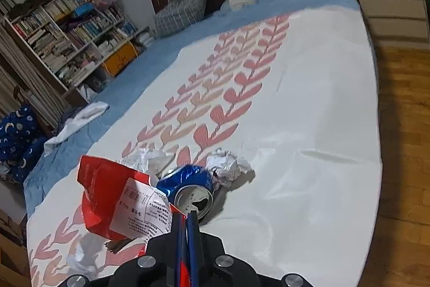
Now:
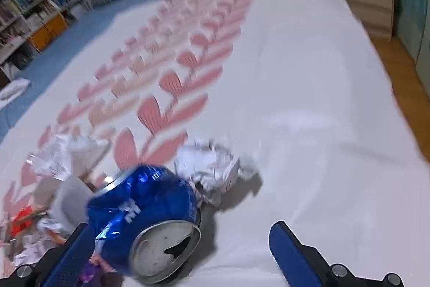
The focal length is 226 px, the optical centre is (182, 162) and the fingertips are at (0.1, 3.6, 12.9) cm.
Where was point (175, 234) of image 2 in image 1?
[198, 194]
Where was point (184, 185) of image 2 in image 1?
[206, 172]
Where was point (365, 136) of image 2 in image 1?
[333, 144]
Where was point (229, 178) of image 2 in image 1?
[231, 170]
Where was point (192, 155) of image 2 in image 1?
[214, 158]
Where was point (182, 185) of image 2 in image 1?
[205, 172]
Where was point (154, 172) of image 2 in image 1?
[196, 169]
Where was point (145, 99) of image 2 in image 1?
[199, 126]
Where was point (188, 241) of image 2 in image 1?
[206, 202]
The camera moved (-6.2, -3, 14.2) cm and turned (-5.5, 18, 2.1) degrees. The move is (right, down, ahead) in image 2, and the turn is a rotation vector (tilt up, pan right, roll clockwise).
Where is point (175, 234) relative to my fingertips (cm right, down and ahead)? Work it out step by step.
In image 1: (198, 194)
Lens distortion: small
Without the rotation = (198, 194) rotated by (5.5, -18, -2.1) degrees = (127, 173)
Disparity in y = 173 − 234 = -61 px
Pixels from centre = 173 − 162 = 11 px
Depth = (focal length × move down − pixels from centre × move ahead) ÷ disparity = (226 × (-3) − 11 × 14.2) ÷ (-61) = (-678 − 156.2) ÷ (-61) = -834.2 ÷ (-61) = 13.7 cm
Right of the camera ≈ -0.5 cm
Down from the camera ≈ 4.5 cm
Offset = (right, down, depth) − fingertips = (-0.5, 4.5, 13.7) − (0.1, 3.6, 12.9) = (-0.6, 0.9, 0.8) cm
Would the fingertips close on that exact spot? maybe
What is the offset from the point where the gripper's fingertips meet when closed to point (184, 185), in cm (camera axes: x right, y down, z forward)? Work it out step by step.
In image 1: (206, 172)
Lens distortion: small
Without the rotation = (206, 172) rotated by (5.5, -18, -2.1) degrees = (134, 151)
Disparity in x = 134 − 184 = -50 px
Pixels from centre = 134 − 182 = -48 px
Depth = (focal length × move right − pixels from centre × move ahead) ÷ disparity = (226 × (-6.2) − (-48) × 14.2) ÷ (-50) = (-1401.2 − (-681.6)) ÷ (-50) = -719.6 ÷ (-50) = 14.4 cm
Right of the camera = (x − centre x) × depth ÷ focal length = (184 − 182) × 14.4 ÷ 226 = 0.1 cm
Down from the camera = (y − centre y) × depth ÷ focal length = (185 − 162) × 14.4 ÷ 226 = 1.5 cm
Offset = (right, down, depth) − fingertips = (0.1, 1.5, 14.4) − (0.1, 3.6, 12.9) = (0.0, -2.1, 1.5) cm
Would the fingertips close on that exact spot? no
